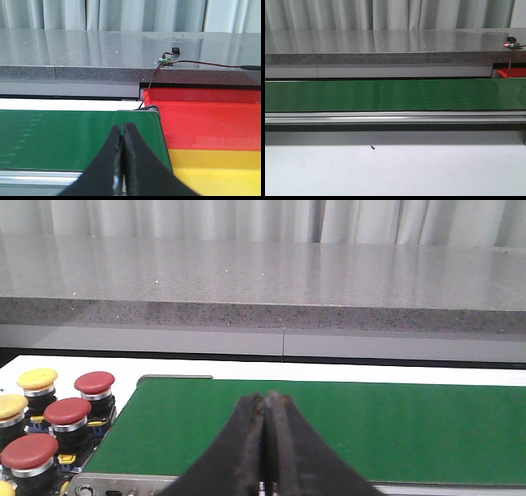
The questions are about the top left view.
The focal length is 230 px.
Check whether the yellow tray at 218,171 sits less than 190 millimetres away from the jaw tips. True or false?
false
